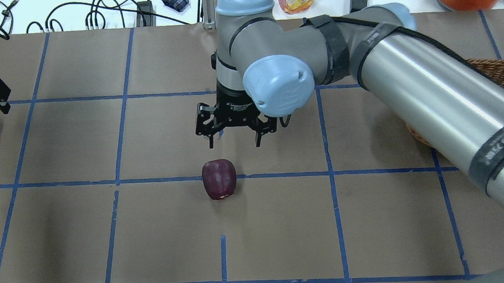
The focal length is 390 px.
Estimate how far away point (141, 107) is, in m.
0.980
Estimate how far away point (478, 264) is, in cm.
77.4
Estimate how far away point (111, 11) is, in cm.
122.8
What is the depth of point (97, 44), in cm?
108.2
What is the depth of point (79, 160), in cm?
92.5
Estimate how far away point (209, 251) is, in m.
0.818
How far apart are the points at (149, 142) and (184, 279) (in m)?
0.345
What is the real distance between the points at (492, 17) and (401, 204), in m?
0.633
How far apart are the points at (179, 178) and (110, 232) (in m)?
0.197
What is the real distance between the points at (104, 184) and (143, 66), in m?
0.351
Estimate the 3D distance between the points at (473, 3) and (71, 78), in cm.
113.9
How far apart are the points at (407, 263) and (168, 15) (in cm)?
96.3
